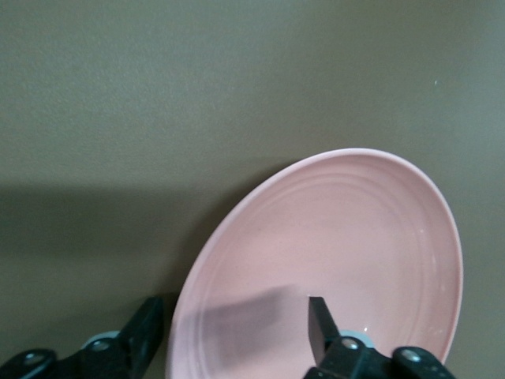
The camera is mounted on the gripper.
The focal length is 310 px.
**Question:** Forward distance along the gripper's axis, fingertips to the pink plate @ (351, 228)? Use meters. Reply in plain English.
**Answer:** The forward offset of the pink plate @ (351, 228) from the gripper's fingertips along the gripper's pointing direction is 0.032 m.

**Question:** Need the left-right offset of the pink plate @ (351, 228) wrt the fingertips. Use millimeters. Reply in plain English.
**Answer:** The left-right offset of the pink plate @ (351, 228) with respect to the end effector is 71 mm right.

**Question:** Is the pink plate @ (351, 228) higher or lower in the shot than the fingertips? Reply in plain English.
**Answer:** In the shot, the pink plate @ (351, 228) appears higher than the fingertips.

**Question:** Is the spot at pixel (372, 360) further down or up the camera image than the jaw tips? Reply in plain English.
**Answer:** The spot at pixel (372, 360) is further down in the camera image.

